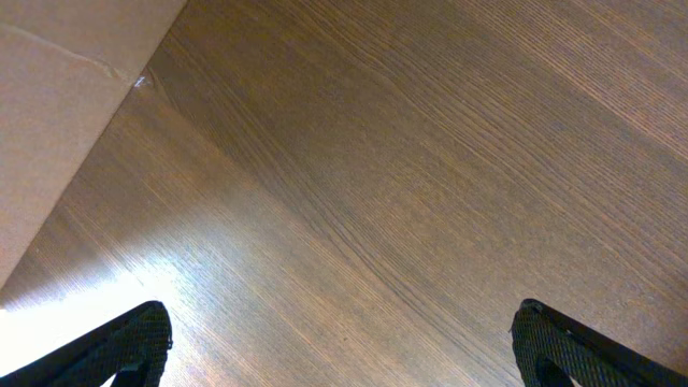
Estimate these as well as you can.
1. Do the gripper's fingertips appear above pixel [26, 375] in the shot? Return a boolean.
true
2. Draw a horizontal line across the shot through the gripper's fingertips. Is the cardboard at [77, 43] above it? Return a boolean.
true
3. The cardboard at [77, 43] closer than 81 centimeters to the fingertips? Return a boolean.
true
